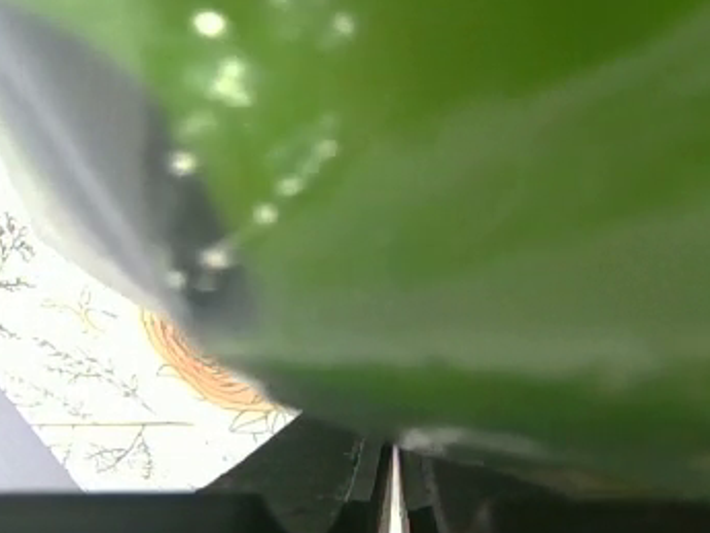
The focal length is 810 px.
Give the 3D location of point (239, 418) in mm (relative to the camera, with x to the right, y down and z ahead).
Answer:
(-30, 39, 211)

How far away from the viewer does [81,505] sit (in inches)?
1.36

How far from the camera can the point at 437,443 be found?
9.4cm

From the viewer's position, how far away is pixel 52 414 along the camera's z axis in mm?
271

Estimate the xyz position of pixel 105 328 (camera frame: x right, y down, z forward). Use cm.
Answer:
(-6.6, 1.6, 21.8)

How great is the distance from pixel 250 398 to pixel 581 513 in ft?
0.573

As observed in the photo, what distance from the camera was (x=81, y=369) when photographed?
0.786ft

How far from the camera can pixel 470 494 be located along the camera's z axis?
7.7cm

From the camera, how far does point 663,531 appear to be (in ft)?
0.107

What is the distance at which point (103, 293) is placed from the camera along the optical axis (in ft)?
0.680

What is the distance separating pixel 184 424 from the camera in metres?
0.229

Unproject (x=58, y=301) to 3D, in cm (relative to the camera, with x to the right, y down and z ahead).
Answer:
(-8.0, 0.9, 22.2)

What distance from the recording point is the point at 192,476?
246 millimetres
